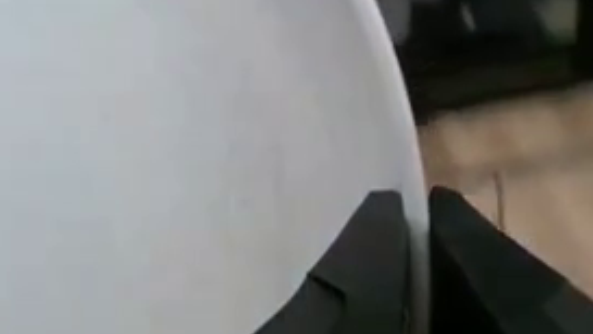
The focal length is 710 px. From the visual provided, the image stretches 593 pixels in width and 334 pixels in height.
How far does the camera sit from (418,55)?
2.010 feet

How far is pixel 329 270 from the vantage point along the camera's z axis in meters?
0.080

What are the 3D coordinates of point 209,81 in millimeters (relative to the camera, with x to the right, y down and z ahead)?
(-17, -17, 135)

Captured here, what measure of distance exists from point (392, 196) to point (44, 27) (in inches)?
3.47

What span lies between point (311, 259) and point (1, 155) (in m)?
0.075

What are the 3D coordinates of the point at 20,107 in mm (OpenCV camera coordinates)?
(-59, -13, 153)

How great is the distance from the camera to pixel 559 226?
1.650ft

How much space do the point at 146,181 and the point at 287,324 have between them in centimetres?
8.2

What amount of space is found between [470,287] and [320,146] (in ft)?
0.171

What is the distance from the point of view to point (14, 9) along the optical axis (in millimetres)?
150

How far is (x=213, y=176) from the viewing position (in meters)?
0.138

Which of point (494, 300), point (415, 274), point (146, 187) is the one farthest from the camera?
point (146, 187)

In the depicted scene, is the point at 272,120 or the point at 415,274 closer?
the point at 415,274

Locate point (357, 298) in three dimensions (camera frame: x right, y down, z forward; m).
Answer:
(0.006, 0.013, 0.072)

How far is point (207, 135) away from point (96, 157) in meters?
0.027

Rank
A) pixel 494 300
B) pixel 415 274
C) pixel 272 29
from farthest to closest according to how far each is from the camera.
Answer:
pixel 272 29 > pixel 415 274 > pixel 494 300

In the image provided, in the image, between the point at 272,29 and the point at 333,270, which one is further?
the point at 272,29

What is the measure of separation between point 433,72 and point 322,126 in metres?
0.582

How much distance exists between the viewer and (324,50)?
116 mm

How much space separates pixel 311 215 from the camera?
0.413 ft

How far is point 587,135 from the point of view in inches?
23.29

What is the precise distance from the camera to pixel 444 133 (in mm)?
627

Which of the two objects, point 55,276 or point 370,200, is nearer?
point 370,200
